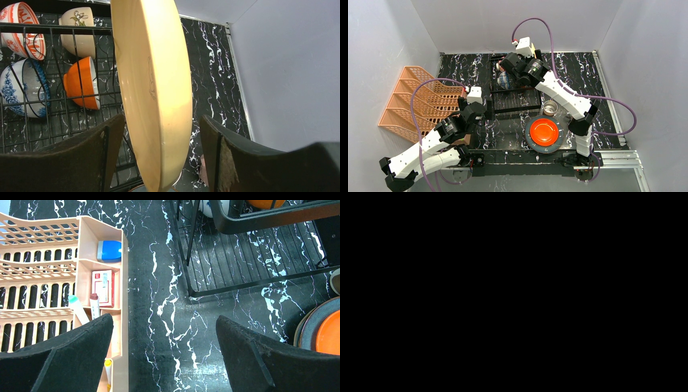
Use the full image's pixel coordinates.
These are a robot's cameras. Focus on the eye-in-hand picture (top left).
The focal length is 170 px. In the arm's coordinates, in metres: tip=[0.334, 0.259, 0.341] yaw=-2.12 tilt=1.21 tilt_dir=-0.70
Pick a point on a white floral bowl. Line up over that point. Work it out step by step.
White floral bowl: at (85, 44)
Spot straight below the gripper: (118, 141)
Gap right in the image ≈ -0.096 m
Gap up in the image ≈ 0.195 m
Image right, in the arm's axes = (cos(yaw), sin(yaw)) = (cos(-2.12), sin(-2.12)) = (-0.522, -0.853)
Image up, in the arm's axes = (-sin(yaw), cos(yaw)) = (0.853, -0.522)
Move = gap right × image right + gap up × image up = -0.096 × (-0.522, -0.853) + 0.195 × (0.853, -0.522) = (0.216, -0.020) m
Target = tip + move = (0.334, 0.259) + (0.216, -0.020) = (0.550, 0.239) m
Distance to move = √(0.216² + (-0.020)²) = 0.217 m
Lined up before moving (within 0.02 m)? 0.217 ≥ 0.02, so no
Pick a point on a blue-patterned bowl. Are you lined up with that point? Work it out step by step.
Blue-patterned bowl: at (20, 88)
Spot straight below the gripper: (118, 141)
Gap right in the image ≈ -0.173 m
Gap up in the image ≈ 0.072 m
Image right, in the arm's axes = (cos(yaw), sin(yaw)) = (cos(-2.12), sin(-2.12)) = (-0.522, -0.853)
Image up, in the arm's axes = (-sin(yaw), cos(yaw)) = (0.853, -0.522)
Move = gap right × image right + gap up × image up = -0.173 × (-0.522, -0.853) + 0.072 × (0.853, -0.522) = (0.152, 0.110) m
Target = tip + move = (0.334, 0.259) + (0.152, 0.110) = (0.486, 0.369) m
Distance to move = √(0.152² + 0.110²) = 0.188 m
Lined up (within 0.02 m)? 0.188 ≥ 0.02, so no
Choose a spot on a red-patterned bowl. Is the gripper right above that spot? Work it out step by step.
Red-patterned bowl: at (26, 15)
Spot straight below the gripper: (118, 141)
Gap right in the image ≈ -0.221 m
Gap up in the image ≈ 0.260 m
Image right, in the arm's axes = (cos(yaw), sin(yaw)) = (cos(-2.12), sin(-2.12)) = (-0.522, -0.853)
Image up, in the arm's axes = (-sin(yaw), cos(yaw)) = (0.853, -0.522)
Move = gap right × image right + gap up × image up = -0.221 × (-0.522, -0.853) + 0.260 × (0.853, -0.522) = (0.337, 0.053) m
Target = tip + move = (0.334, 0.259) + (0.337, 0.053) = (0.671, 0.312) m
Distance to move = √(0.337² + 0.053²) = 0.341 m
Lined up (within 0.02 m)? 0.341 ≥ 0.02, so no
